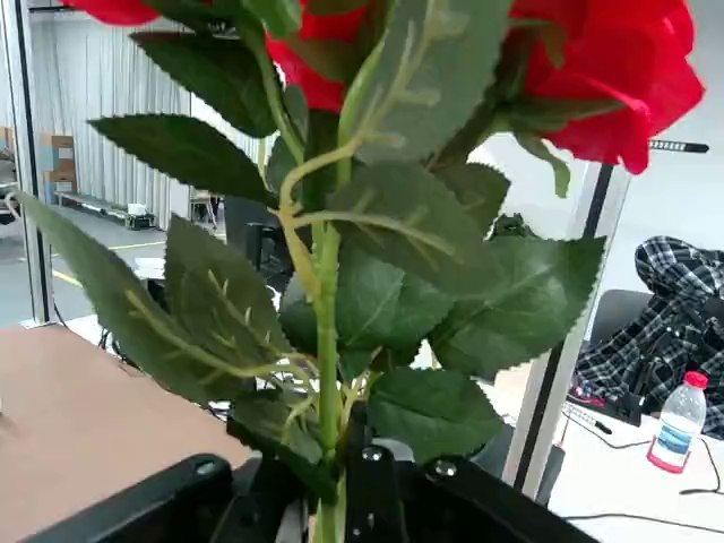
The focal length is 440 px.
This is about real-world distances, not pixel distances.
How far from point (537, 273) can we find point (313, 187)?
0.202 ft

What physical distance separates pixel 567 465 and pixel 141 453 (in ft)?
2.550

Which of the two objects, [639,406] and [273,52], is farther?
[639,406]

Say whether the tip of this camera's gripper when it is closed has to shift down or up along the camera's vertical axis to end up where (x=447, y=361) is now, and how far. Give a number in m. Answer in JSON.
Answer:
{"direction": "up", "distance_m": 0.027}

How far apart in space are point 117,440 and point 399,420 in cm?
79.2

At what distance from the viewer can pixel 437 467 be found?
10.4 centimetres

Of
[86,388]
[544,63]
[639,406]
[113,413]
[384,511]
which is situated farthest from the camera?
[639,406]

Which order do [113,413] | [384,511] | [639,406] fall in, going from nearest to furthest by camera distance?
1. [384,511]
2. [113,413]
3. [639,406]

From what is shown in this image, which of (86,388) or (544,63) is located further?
(86,388)

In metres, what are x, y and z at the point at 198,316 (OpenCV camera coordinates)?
(-0.039, 0.009, 0.104)

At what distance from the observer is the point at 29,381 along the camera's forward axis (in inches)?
34.21

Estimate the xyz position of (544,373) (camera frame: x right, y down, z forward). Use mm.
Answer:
(191, 101, 461)

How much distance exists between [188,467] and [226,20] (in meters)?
0.101

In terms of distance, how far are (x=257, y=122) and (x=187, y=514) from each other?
9.1cm

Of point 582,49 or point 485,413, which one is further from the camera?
point 485,413

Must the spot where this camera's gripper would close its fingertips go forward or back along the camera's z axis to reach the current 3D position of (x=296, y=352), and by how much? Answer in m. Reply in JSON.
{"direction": "back", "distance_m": 0.035}

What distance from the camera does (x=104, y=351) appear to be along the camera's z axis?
1026 mm

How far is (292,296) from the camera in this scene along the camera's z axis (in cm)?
11.9

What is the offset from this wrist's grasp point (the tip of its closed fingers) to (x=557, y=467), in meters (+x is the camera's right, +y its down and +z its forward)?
(0.353, 0.288, 0.621)

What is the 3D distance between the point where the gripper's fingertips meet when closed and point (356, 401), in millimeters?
19

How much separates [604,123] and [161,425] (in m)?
0.870

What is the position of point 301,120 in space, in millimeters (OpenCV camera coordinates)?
(-14, -36, 101)

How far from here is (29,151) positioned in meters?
0.994

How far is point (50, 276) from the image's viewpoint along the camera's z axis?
1.107 m

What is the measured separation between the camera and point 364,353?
0.124 metres

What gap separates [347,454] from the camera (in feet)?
0.412

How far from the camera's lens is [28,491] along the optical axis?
0.621 metres
